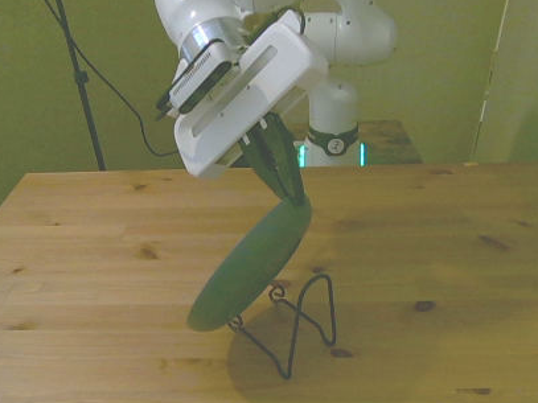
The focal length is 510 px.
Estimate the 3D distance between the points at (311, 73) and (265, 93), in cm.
5.2
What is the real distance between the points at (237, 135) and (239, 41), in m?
0.102
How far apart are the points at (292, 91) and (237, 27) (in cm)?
10.2
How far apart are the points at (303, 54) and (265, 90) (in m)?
0.055
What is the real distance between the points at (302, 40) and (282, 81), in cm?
4.5
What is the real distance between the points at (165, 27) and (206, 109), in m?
0.113
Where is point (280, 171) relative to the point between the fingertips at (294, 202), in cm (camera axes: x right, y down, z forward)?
-1.4, -3.2, -0.2
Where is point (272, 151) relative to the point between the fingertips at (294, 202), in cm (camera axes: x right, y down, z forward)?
-2.1, -5.3, 0.5
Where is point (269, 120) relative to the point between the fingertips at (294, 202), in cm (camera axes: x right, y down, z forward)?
-2.5, -8.6, 1.0
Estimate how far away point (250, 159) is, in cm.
54.8
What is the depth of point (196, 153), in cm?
58.9
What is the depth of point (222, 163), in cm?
60.1
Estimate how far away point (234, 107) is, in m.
0.555
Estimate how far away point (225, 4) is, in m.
0.589
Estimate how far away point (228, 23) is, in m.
0.564
